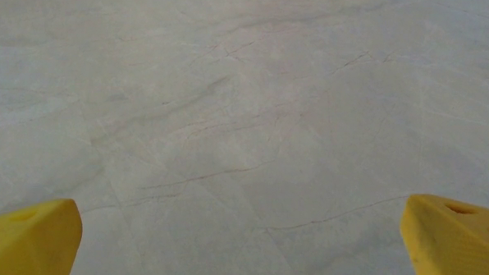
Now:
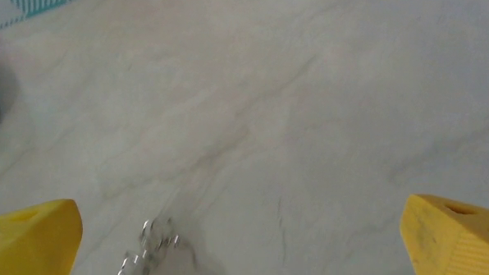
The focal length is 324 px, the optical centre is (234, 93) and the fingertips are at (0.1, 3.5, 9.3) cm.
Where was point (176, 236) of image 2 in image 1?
out of view
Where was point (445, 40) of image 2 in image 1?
[391, 85]
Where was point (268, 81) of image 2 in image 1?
[154, 100]
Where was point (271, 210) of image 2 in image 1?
out of view
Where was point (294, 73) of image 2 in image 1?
[192, 94]
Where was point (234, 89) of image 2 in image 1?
[101, 104]
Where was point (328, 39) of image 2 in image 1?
[248, 59]
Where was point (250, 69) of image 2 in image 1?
[134, 80]
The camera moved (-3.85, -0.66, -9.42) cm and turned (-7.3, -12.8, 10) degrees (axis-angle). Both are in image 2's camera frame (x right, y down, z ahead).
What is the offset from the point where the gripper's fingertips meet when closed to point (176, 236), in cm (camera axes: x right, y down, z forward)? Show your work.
In image 1: out of view, so can't triangulate
Depth ~ 26.4 cm
Right of the camera = (x - centre x) * depth / focal length = (176 - 234) * 26.4 / 324 = -4.7 cm
Down from the camera = (y - centre y) * depth / focal length = (236 - 93) * 26.4 / 324 = 11.7 cm
Offset = (right, down, depth) - fingertips = (-4.7, 11.7, 26.4) - (0.1, 3.5, 9.3) = (-4.8, 8.2, 17.1) cm
Between the fingers? no
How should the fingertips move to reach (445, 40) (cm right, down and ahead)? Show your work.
In image 1: (391, 85)
Lens distortion: small
Without the rotation = (391, 85) rotated by (7.3, 12.8, -10) degrees = (488, 0)
Parallax in x = 488 - 445 = 43 px
Pixels from centre = 488 - 234 = 254 px
Depth = (focal length * move right - pixels from centre * move ahead) / parallax = (324 * (-3.85) - 254 * (-9.42)) / 43 = (-1247.4 - (-2392.68)) / 43 = 1145.28 / 43 = 26.6 cm
Right of the camera ~ 17.5 cm
Down from the camera ~ -4.4 cm
Offset = (right, down, depth) - fingertips = (17.5, -4.4, 26.6) - (0.1, 3.5, 9.3) = (17.4, -7.9, 17.3) cm
Between the fingers? no
